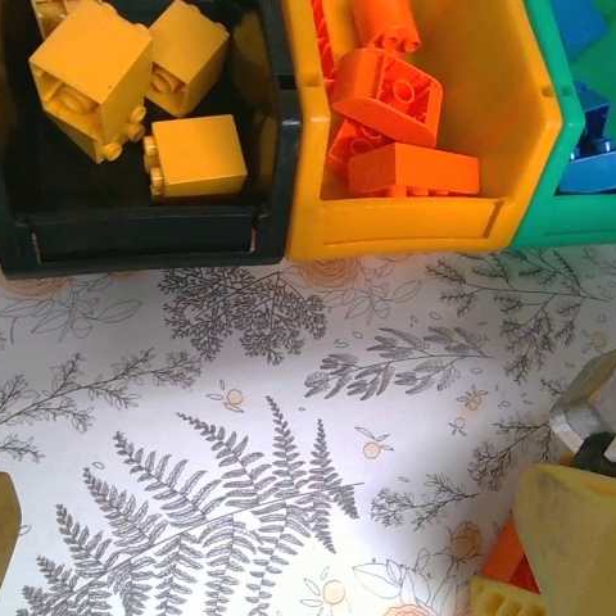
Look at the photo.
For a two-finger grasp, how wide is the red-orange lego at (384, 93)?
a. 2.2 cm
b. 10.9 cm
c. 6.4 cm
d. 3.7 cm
d

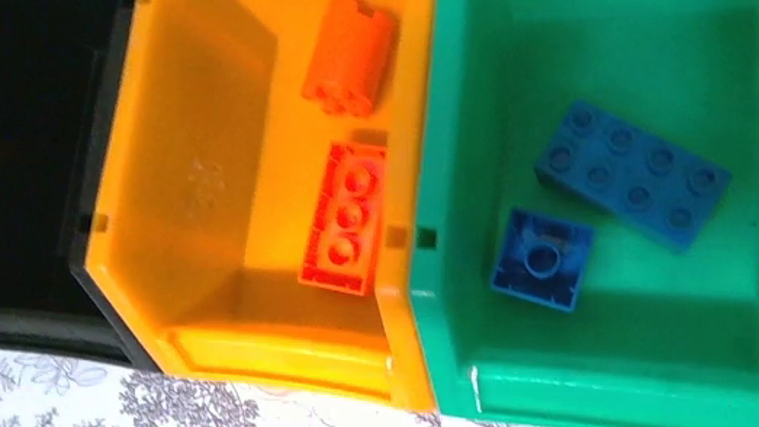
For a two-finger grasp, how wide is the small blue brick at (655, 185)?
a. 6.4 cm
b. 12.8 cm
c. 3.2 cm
c

